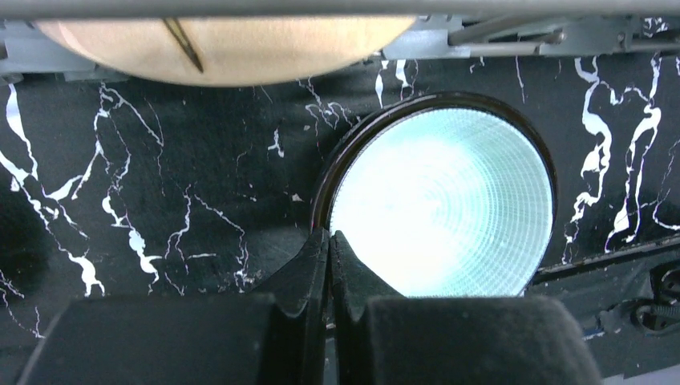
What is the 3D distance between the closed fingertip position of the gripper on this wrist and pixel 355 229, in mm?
35

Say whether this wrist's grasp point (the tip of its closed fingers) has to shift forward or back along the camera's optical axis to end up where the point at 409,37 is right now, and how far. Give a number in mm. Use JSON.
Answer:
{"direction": "back", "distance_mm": 33}

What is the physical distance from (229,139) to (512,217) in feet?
0.518

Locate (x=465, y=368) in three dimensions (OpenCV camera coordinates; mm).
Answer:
(11, 15, 29)

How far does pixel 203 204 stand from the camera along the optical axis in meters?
0.204

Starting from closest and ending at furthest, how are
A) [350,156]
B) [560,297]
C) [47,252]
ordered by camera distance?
[350,156], [47,252], [560,297]

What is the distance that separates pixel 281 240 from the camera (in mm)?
220

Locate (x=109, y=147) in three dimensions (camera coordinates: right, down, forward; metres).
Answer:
(-0.121, -0.026, 0.186)

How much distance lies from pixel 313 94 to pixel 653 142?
0.250 meters

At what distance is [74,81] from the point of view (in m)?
0.174

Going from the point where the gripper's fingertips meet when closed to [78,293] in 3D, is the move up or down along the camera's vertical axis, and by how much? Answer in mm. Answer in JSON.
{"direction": "down", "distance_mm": 41}

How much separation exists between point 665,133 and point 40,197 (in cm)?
40.9

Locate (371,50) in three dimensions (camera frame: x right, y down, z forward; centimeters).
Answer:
(0.9, -3.4, 8.0)

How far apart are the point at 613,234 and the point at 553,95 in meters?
0.129

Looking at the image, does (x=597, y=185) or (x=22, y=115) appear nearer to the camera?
(x=22, y=115)

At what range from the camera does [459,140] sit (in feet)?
0.550

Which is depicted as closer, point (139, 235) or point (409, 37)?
point (409, 37)

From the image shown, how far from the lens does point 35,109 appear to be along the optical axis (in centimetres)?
17.5

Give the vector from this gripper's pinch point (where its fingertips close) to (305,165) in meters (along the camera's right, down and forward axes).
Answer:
(-0.014, -0.036, 0.059)

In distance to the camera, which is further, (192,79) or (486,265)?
(486,265)

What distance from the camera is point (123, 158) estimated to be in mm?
189

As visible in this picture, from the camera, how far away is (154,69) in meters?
0.069

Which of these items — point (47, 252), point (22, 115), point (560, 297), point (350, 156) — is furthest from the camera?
point (560, 297)

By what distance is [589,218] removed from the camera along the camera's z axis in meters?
0.259

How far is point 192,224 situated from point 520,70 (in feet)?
0.732

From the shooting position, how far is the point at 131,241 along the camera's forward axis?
20.3 cm

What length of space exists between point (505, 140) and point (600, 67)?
133mm
